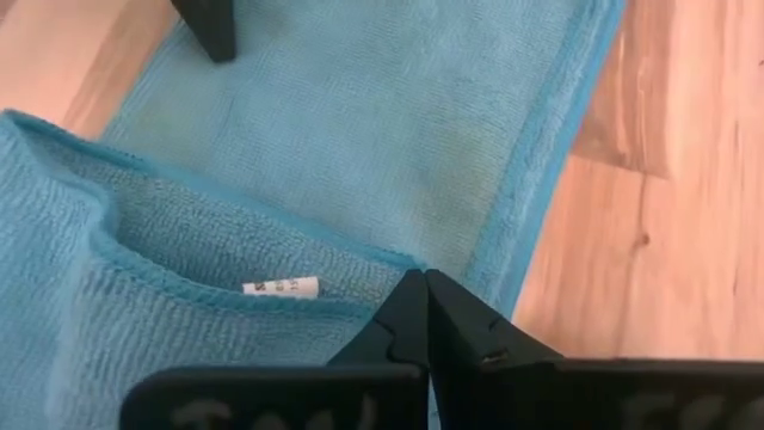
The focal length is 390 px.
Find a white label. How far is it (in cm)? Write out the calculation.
Location: (281, 287)
Edges: (242, 287), (319, 287)
Apparent size = 319 - 242 = 77 px
Physical size ≈ 2.4 cm
Distance from the camera = focal length · physical size / apparent size = 390 · 2.4 / 77 = 12.2 cm
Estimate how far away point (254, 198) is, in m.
0.132
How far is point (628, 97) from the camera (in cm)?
14.4
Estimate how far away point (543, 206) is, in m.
0.132
